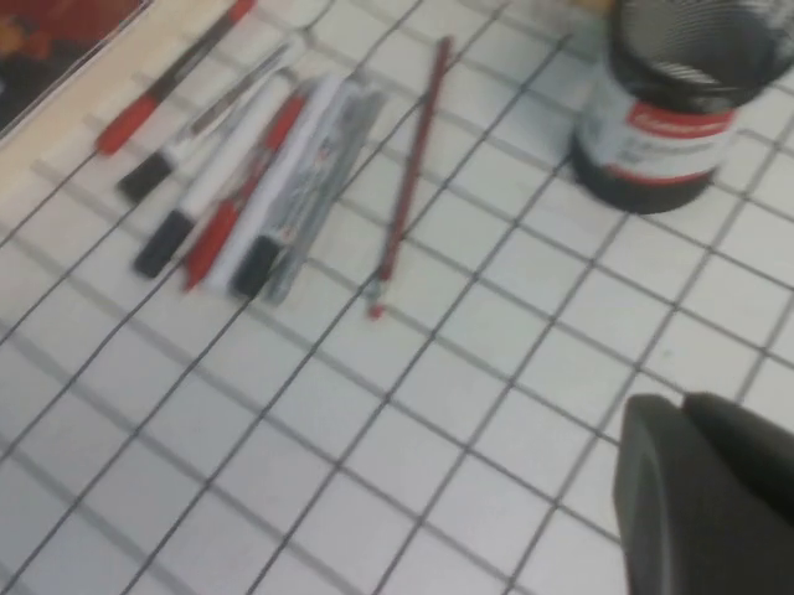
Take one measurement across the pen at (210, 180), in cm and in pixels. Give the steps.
True span ≈ 13.6 cm
Endpoints: (142, 274), (275, 92)
Span in pixels = √((275 - 142)² + (274 - 92)²) = 225 px
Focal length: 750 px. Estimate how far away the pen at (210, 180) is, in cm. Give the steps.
Distance from the camera = focal length · true span / span in pixels = 750 · 13.6 / 225 = 45.3 cm
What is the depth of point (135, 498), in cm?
35.9
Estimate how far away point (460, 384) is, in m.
0.38
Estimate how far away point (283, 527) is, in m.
0.35
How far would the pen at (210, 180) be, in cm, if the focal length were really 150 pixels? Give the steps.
Distance from the camera = focal length · true span / span in pixels = 150 · 13.6 / 225 = 9.1 cm
